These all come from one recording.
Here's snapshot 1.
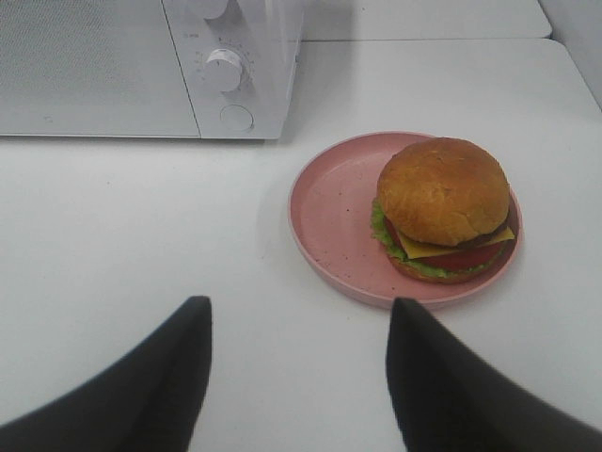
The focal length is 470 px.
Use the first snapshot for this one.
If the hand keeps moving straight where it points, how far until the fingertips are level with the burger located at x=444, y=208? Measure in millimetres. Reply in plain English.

The along-axis distance from the fingertips to the burger located at x=444, y=208 works out to 212 millimeters.

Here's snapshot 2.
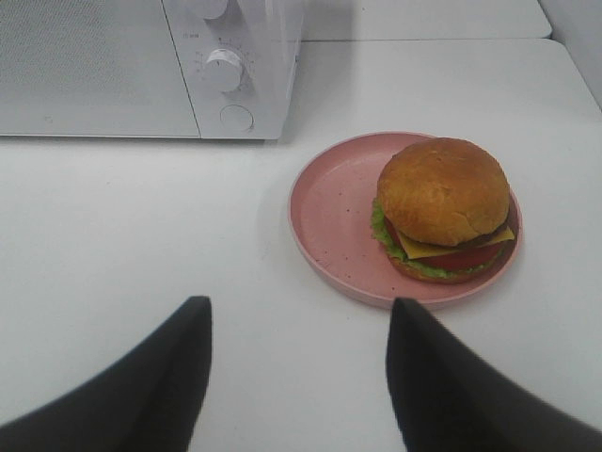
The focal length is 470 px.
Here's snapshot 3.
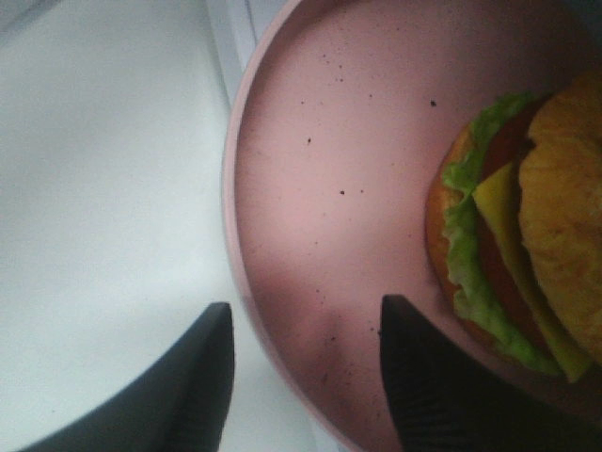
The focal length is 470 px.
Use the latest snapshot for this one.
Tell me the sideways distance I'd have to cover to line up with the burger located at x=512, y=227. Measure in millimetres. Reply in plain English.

The lateral offset of the burger located at x=512, y=227 from the gripper fingertips is 77 millimeters to the right.

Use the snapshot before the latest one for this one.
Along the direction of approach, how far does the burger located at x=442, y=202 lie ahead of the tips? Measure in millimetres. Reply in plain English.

Depth-wise, along the approach, the burger located at x=442, y=202 lies in front of the fingers by 214 millimeters.

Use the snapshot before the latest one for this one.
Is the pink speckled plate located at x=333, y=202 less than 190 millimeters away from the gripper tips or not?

No.

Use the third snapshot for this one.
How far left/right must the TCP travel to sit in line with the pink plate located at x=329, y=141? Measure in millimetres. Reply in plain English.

The TCP must translate sideways to align with the pink plate located at x=329, y=141, by 13 millimeters to the right.

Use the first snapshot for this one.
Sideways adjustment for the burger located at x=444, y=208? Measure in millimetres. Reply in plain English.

The off-center distance of the burger located at x=444, y=208 from the gripper centerline is 107 millimeters to the right.

